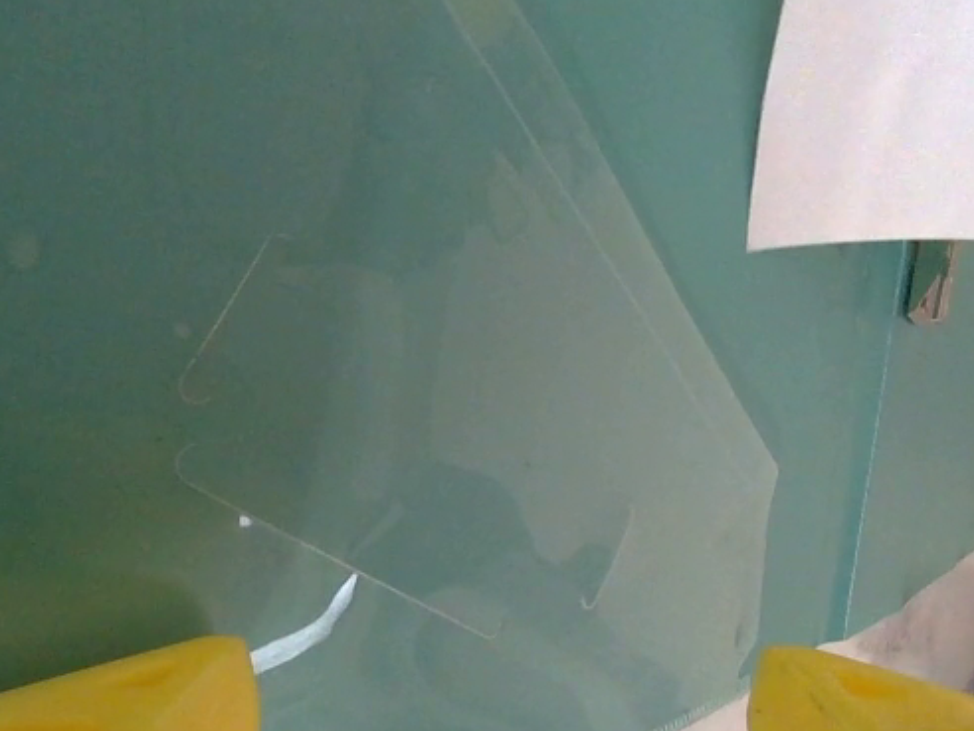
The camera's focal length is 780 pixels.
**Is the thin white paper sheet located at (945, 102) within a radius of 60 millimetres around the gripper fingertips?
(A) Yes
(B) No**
(B)

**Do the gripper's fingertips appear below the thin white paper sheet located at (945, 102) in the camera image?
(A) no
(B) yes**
(B)

